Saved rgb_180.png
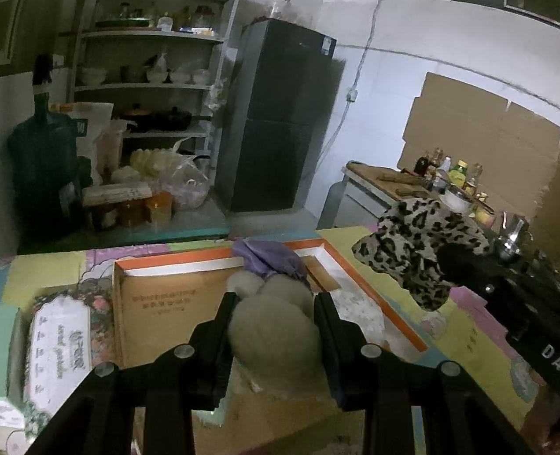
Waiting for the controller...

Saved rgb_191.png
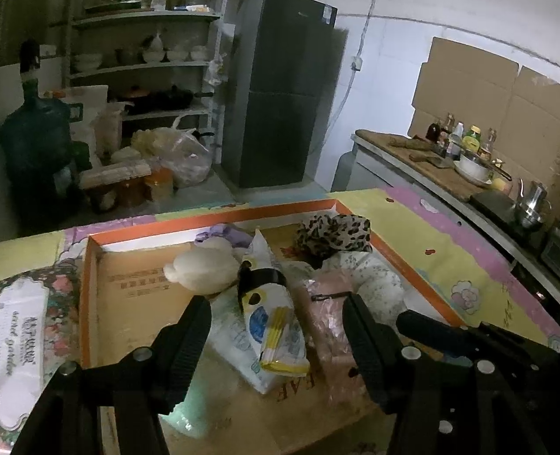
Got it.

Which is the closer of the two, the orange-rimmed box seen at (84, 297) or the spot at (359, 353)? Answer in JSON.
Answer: {"answer": "spot at (359, 353)"}
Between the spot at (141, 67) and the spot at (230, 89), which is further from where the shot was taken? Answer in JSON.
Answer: {"answer": "spot at (230, 89)"}
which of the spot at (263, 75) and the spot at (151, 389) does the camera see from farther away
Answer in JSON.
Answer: {"answer": "spot at (263, 75)"}
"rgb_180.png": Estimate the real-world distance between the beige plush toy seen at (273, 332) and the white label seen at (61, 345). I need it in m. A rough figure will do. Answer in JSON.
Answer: {"answer_m": 0.18}
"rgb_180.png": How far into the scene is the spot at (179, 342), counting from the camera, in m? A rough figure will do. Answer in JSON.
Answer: {"answer_m": 0.24}
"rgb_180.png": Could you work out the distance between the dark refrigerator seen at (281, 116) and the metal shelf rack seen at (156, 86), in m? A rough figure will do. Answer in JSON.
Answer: {"answer_m": 0.90}
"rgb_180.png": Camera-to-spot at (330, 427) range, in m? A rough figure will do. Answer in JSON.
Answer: {"answer_m": 0.19}
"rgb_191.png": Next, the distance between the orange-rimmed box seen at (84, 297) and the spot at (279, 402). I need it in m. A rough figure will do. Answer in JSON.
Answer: {"answer_m": 0.17}
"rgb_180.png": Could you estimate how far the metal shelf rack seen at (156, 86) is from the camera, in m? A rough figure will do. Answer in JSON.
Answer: {"answer_m": 1.43}
